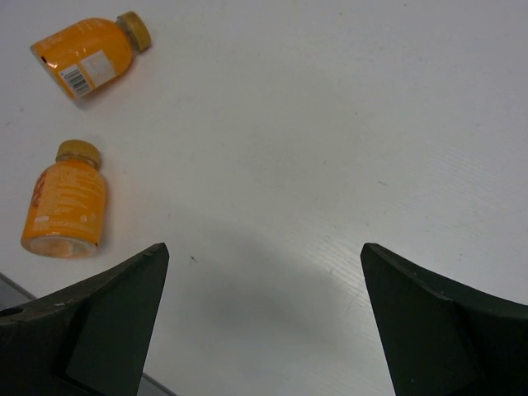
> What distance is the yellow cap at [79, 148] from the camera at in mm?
337 mm
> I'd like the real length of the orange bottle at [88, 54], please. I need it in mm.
116 mm
